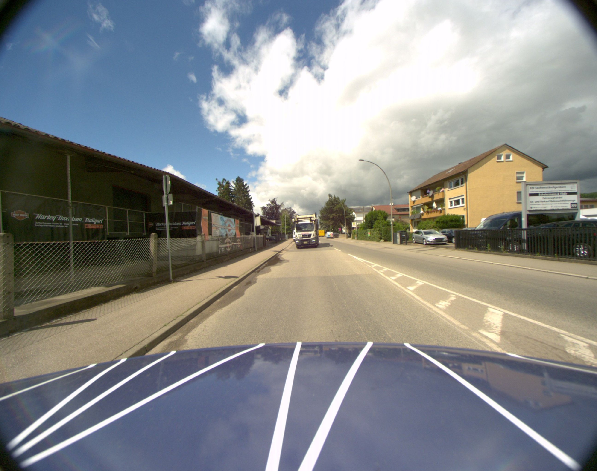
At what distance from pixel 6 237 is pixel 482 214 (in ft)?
129

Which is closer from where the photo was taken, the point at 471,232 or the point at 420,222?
the point at 471,232

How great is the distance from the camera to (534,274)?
7652 mm

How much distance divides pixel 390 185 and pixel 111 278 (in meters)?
24.9

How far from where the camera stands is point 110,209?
10.5 metres

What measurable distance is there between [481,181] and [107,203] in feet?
126

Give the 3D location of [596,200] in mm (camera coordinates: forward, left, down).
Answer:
(34782, -49272, -6220)

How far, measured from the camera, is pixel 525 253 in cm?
1050

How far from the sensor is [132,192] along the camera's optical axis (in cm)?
1221

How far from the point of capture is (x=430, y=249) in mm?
16883

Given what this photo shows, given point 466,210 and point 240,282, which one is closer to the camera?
point 240,282

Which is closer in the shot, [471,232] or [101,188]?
[101,188]

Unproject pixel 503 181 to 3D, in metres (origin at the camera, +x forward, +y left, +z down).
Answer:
(27.73, -26.99, -7.50)

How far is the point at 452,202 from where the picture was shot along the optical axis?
3158 cm

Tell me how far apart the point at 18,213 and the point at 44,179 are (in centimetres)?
302

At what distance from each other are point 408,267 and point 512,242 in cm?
600

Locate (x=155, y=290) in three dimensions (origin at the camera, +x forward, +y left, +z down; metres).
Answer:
(6.07, 4.17, 1.52)

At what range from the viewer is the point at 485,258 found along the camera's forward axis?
11.2 meters

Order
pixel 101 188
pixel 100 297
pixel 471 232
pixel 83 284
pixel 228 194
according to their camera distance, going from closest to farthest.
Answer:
pixel 100 297, pixel 83 284, pixel 101 188, pixel 471 232, pixel 228 194

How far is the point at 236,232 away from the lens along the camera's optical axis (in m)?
17.0

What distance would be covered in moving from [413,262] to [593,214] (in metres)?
28.4

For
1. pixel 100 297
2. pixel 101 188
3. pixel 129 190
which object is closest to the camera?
pixel 100 297

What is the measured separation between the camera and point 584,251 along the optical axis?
8.71 metres
